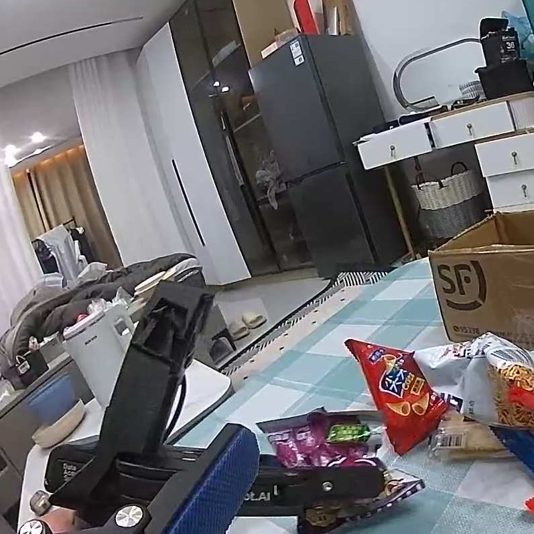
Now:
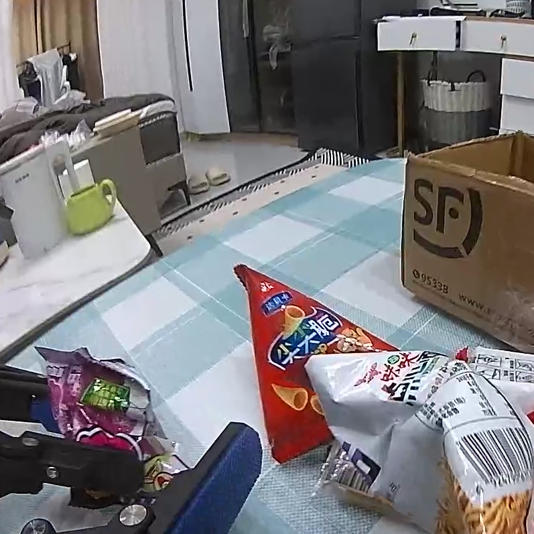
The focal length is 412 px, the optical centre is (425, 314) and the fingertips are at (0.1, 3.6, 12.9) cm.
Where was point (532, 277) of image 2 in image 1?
[526, 301]
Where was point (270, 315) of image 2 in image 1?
[375, 362]
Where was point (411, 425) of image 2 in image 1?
[473, 364]
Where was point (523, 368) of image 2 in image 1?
out of view
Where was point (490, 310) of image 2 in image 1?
[509, 333]
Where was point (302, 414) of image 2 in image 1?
[408, 417]
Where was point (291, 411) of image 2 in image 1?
[401, 417]
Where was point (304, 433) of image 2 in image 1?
[412, 429]
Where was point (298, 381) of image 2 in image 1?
[402, 397]
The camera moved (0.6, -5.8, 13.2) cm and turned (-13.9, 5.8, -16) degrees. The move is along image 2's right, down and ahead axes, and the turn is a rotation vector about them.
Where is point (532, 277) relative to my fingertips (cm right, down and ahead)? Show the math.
In image 1: (526, 301)
Lens distortion: small
Without the rotation = (526, 301) rotated by (13.9, -5.8, 16) degrees = (499, 224)
Shift in y = 224 - 277 = -53 px
Pixels from centre = 224 - 314 = -90 px
Depth = (focal length * move down - pixels from centre * move ahead) / shift = (412 * (-5.8) - (-90) * 13.2) / (-53) = (-2389.6 - (-1188)) / (-53) = -1201.6 / (-53) = 22.7 cm
Right of the camera ≈ 6.1 cm
Down from the camera ≈ -2.1 cm
Offset = (right, down, depth) - fingertips = (6.1, -2.1, 22.7) - (0.1, 3.6, 12.9) = (6.0, -5.7, 9.8) cm
Would the fingertips close on that exact spot? no
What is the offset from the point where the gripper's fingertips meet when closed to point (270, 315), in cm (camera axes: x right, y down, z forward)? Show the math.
In image 1: (375, 362)
Lens distortion: small
Without the rotation = (375, 362) rotated by (13.9, -5.8, 16) degrees = (334, 241)
Shift in y = 241 - 315 = -74 px
Pixels from centre = 241 - 314 = -73 px
Depth = (focal length * move down - pixels from centre * move ahead) / shift = (412 * (-5.8) - (-73) * 13.2) / (-74) = (-2389.6 - (-963.6)) / (-74) = -1426 / (-74) = 19.3 cm
Right of the camera ≈ -7.6 cm
Down from the camera ≈ 0.0 cm
Offset = (right, down, depth) - fingertips = (-7.6, 0.0, 19.3) - (0.1, 3.6, 12.9) = (-7.7, -3.6, 6.4) cm
Would the fingertips close on that exact spot? no
